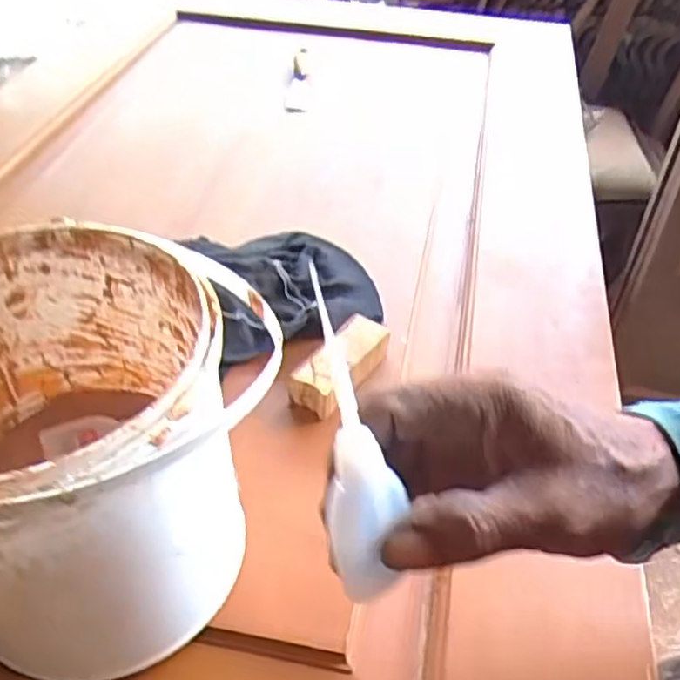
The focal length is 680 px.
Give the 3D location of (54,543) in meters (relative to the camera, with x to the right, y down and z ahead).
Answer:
(-0.123, 0.088, 0.289)

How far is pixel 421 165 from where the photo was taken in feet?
4.101

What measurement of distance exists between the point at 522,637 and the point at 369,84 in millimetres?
988

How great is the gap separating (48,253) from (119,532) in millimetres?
175

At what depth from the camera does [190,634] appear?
1.313 feet

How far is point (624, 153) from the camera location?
5.525ft

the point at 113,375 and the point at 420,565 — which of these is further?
the point at 113,375

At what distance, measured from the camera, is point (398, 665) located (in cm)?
39.9

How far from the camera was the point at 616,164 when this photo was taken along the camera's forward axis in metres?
1.692

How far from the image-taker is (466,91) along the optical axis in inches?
45.82

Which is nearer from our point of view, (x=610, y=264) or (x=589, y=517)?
(x=589, y=517)

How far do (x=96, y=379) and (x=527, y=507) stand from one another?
319 millimetres

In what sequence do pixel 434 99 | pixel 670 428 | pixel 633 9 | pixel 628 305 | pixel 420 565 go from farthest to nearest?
pixel 633 9 > pixel 628 305 > pixel 434 99 > pixel 670 428 > pixel 420 565

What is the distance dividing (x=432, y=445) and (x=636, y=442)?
3.16 inches

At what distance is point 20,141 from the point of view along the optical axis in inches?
41.64

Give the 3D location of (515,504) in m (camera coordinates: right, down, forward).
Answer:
(0.064, 0.060, 0.244)

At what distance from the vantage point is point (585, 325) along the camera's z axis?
24.67 inches

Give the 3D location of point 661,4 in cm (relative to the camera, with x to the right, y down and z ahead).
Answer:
(88.6, -92.3, 190.5)

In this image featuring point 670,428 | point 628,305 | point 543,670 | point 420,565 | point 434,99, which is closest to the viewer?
point 420,565

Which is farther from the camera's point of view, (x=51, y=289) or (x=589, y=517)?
(x=51, y=289)

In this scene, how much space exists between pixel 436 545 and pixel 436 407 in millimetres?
51

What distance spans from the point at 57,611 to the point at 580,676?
11.60 inches

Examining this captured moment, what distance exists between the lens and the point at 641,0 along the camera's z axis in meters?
1.868
